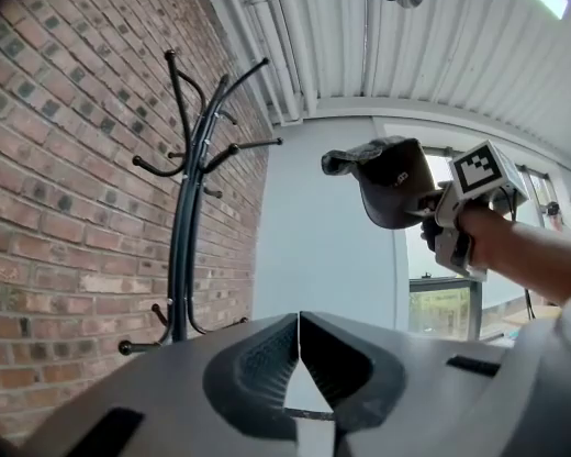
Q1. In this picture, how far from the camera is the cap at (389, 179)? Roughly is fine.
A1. It's 28 centimeters away.

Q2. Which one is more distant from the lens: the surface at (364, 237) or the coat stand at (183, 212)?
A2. The surface at (364, 237).

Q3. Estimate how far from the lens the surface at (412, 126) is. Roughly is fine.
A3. 132 centimeters, roughly.

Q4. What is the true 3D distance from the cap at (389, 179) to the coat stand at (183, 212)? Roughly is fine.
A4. About 42 centimeters apart.

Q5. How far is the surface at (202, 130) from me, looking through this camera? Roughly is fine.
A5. I'd say 36 centimeters.

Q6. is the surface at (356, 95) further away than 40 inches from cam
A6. Yes

